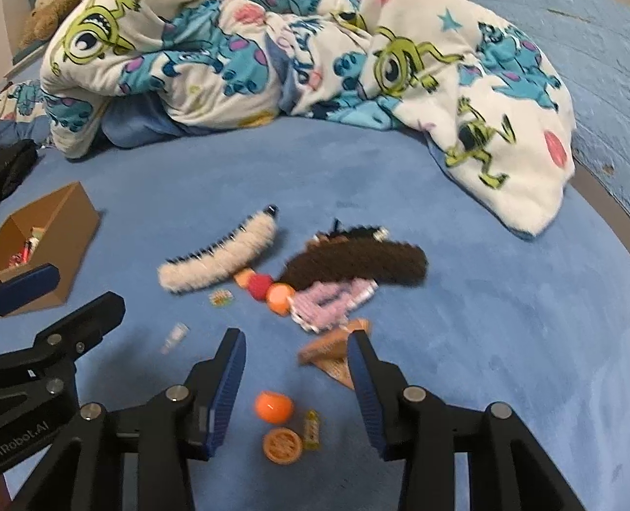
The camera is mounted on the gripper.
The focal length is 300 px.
Which has more distance from the camera: the spot at pixel column 462, row 482 or the spot at pixel column 478, row 417?
=> The spot at pixel column 462, row 482.
Which is the far one, the spot at pixel column 458, row 348 or the spot at pixel column 368, row 486?
=> The spot at pixel column 458, row 348 is the more distant one.
please estimate depth for the spot at pixel column 417, row 108
Use centimetres.
=> Its depth is about 42.8cm.
For this image, determine the depth of the spot at pixel column 39, row 291. Use centimetres.
=> 12.9cm or so.
How far is the spot at pixel column 532, row 406 to the spot at pixel column 478, row 417 (centimetres)?
=> It comes to 16.3cm.
Report the depth value at the spot at pixel column 532, row 406. Use centimetres.
=> Somewhere near 16.2cm.
